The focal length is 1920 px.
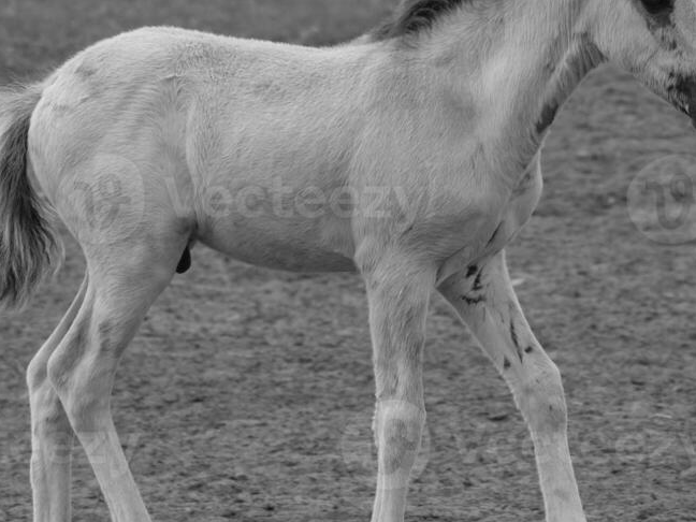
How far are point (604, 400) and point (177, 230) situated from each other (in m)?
2.90

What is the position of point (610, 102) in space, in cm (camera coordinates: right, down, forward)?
(180, -109, 1314)

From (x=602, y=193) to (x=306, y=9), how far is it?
4516 millimetres

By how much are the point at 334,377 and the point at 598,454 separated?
1.49 meters

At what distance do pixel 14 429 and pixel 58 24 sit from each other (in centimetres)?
713

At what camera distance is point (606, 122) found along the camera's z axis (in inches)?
497

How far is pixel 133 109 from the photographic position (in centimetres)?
627

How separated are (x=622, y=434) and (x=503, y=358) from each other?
6.32 feet

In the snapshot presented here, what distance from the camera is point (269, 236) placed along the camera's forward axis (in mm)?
6277

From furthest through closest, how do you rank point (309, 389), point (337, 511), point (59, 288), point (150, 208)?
point (59, 288)
point (309, 389)
point (337, 511)
point (150, 208)

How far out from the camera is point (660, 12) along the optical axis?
5.98 m

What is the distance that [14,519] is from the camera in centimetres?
735

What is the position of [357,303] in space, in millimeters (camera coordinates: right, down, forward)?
(48, 220, 9958)

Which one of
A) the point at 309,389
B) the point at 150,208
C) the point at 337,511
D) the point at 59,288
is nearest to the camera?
the point at 150,208

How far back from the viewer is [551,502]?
247 inches

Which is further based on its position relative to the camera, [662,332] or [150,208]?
[662,332]

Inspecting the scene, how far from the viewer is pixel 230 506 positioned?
742 cm

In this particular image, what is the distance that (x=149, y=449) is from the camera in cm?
803

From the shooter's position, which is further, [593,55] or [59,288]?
[59,288]

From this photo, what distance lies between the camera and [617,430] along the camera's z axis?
813 cm

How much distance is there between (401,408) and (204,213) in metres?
0.90

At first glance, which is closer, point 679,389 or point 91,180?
point 91,180

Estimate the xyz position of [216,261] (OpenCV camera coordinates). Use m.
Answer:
(-0.73, 0.00, 10.71)
